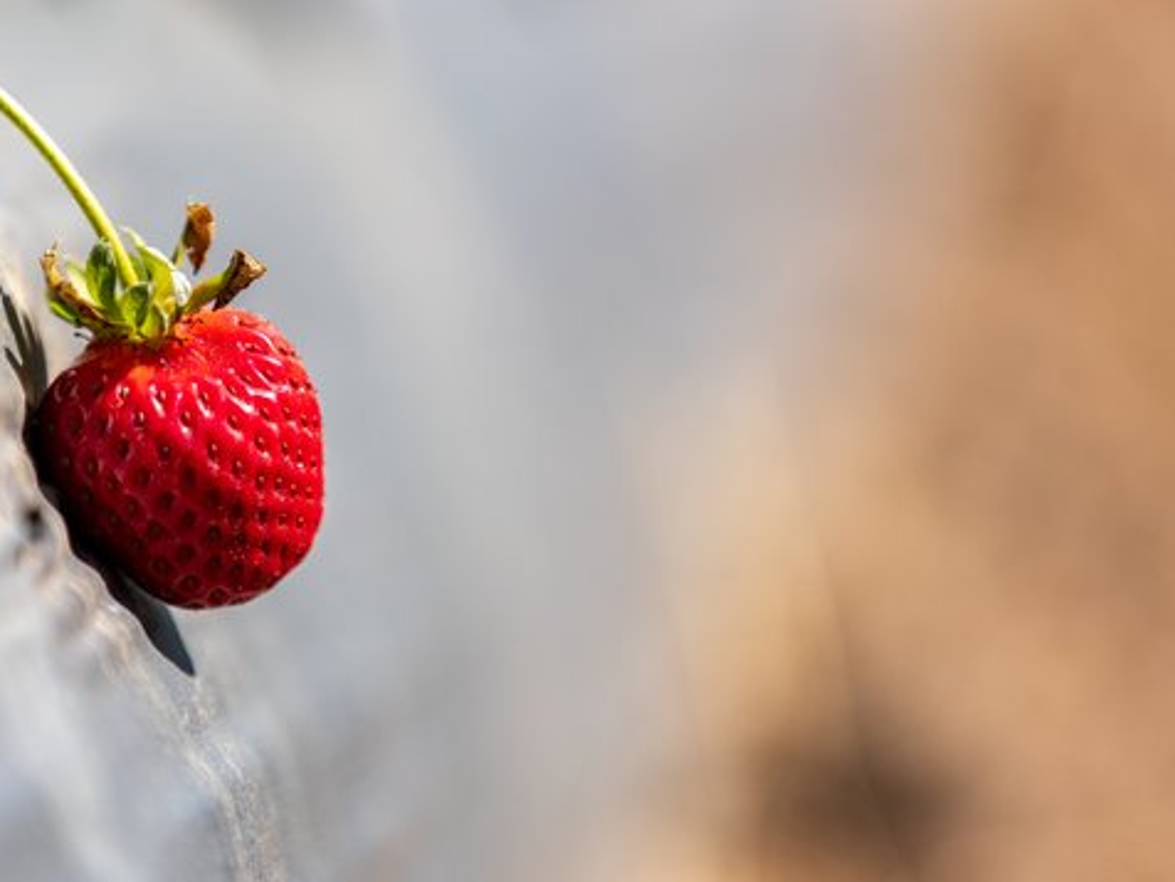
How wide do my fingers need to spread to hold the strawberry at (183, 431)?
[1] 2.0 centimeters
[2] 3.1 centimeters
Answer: 2
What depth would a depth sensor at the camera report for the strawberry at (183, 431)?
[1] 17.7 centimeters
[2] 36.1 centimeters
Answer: 2
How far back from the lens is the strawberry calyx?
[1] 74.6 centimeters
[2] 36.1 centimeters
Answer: 2
